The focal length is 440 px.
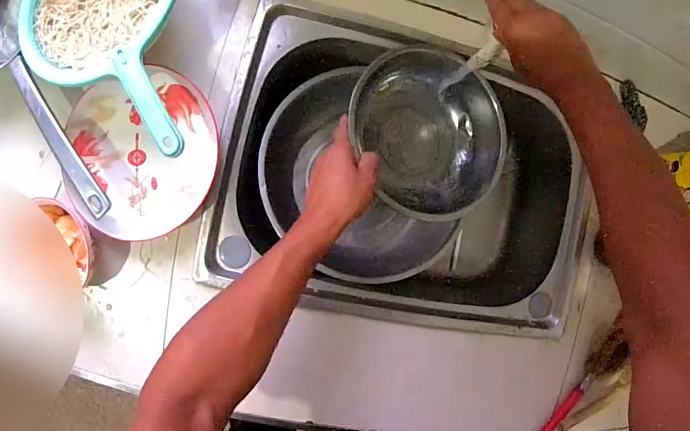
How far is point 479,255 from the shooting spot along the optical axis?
0.749 meters

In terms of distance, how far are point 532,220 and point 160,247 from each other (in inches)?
24.35

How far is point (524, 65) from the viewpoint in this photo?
0.388m

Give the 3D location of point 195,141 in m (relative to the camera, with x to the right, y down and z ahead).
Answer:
(-0.181, -0.087, 0.508)

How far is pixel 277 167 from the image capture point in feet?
2.057

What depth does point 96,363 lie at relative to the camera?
1.700 ft

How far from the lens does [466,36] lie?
0.565 metres

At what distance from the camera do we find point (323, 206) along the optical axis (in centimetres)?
44.7

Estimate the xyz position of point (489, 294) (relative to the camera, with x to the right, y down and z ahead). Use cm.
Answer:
(25.8, 14.5, 76.1)

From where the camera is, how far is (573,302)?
1.986 feet

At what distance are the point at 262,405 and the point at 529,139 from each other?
619 mm

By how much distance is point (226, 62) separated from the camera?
0.526m

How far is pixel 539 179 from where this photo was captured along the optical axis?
29.38 inches

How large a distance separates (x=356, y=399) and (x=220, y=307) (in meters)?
0.297

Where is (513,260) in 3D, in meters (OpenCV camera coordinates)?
(0.304, 0.083, 0.763)

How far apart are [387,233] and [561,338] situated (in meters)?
0.319

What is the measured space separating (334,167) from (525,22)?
24.8cm

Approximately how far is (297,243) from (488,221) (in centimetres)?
43.2
